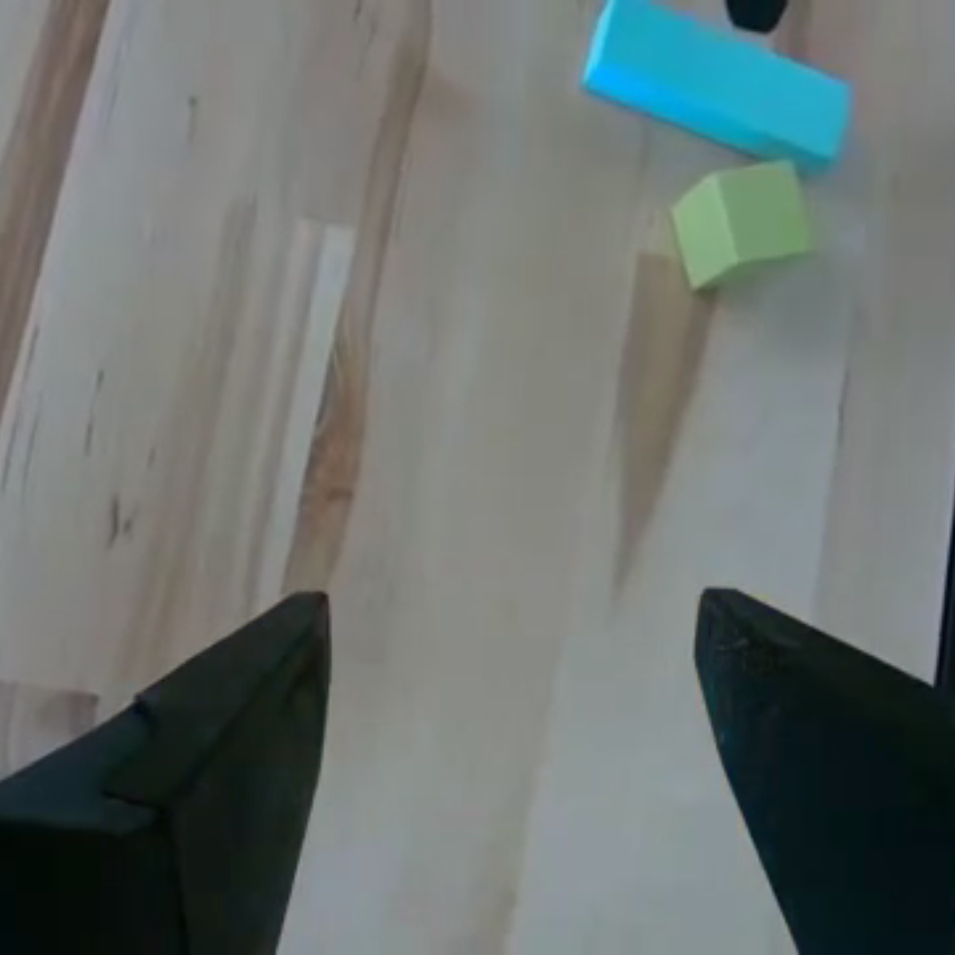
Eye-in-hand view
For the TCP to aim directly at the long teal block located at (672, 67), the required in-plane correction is 65 mm to the right and 89 mm up.
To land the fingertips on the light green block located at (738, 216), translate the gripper 81 mm to the right, 43 mm up and 187 mm forward.
